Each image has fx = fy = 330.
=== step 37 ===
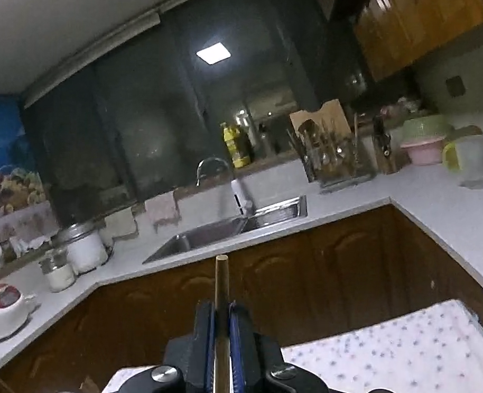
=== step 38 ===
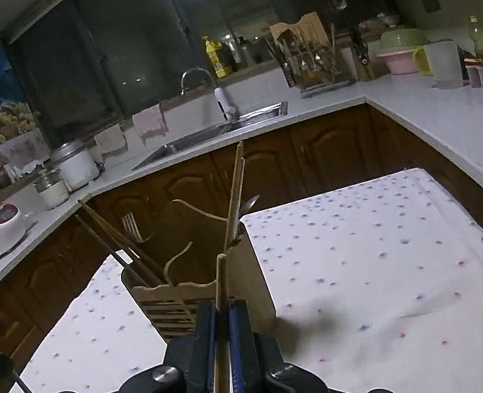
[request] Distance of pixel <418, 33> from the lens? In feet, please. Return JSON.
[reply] {"value_ft": 4.3}
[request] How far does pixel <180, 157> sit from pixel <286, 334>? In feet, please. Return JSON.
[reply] {"value_ft": 3.9}
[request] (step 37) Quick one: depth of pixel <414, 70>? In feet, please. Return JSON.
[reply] {"value_ft": 5.4}
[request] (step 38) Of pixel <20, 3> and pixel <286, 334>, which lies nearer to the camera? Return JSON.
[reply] {"value": "pixel <286, 334>"}
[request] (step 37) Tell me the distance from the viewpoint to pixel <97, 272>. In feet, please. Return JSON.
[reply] {"value_ft": 5.5}
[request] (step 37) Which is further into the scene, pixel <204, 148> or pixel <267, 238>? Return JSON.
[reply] {"value": "pixel <204, 148>"}
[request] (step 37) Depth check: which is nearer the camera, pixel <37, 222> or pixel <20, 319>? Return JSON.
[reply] {"value": "pixel <20, 319>"}
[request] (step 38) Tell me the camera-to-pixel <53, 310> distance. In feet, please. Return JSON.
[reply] {"value_ft": 3.8}
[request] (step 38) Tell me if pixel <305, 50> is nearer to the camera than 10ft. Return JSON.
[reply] {"value": true}
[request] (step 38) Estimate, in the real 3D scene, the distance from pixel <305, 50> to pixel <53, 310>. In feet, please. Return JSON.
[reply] {"value_ft": 5.5}
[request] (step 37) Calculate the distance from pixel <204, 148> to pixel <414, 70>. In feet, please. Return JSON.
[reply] {"value_ft": 4.5}
